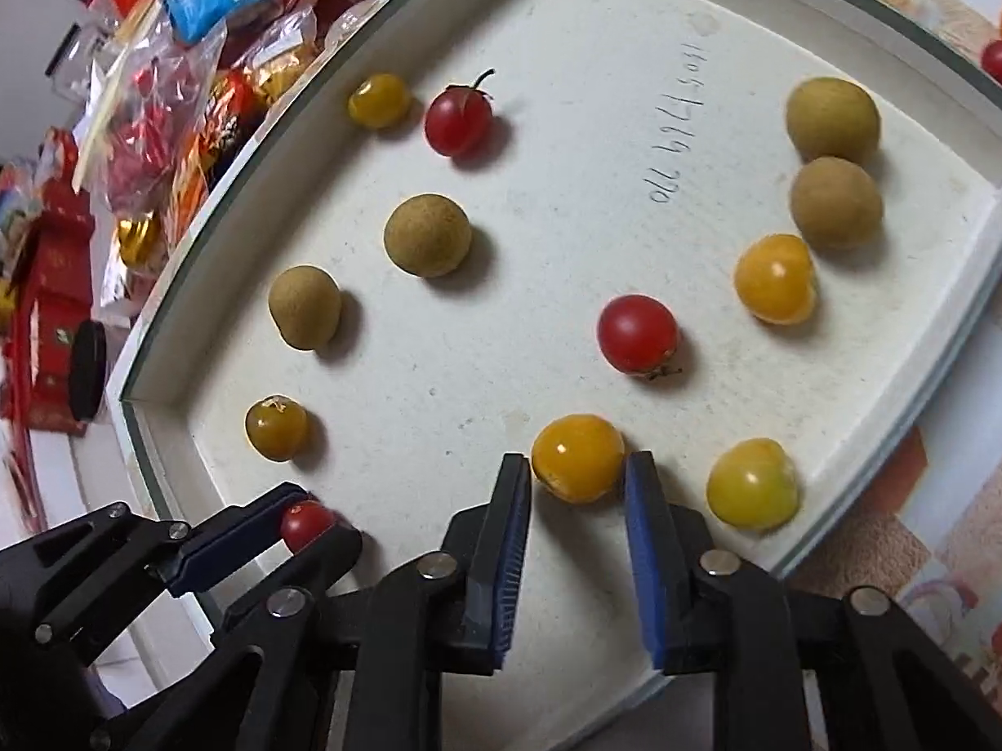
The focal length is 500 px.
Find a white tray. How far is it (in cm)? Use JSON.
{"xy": [593, 5], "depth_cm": 16.1}
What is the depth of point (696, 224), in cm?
13.6
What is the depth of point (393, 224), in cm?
13.6
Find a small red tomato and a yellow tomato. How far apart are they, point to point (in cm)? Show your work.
Small red tomato: pixel (638, 333), depth ≈ 11.7 cm
Yellow tomato: pixel (579, 451), depth ≈ 11.6 cm
Offset across the image ≈ 3.1 cm
Depth offset = 11.7 − 11.6 = 0.1 cm
Distance = √(offset across the image² + depth offset²) = √(3.1² + 0.1²) = 3.1 cm
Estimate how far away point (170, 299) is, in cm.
15.5
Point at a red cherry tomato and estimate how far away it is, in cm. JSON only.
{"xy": [307, 521], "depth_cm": 13.8}
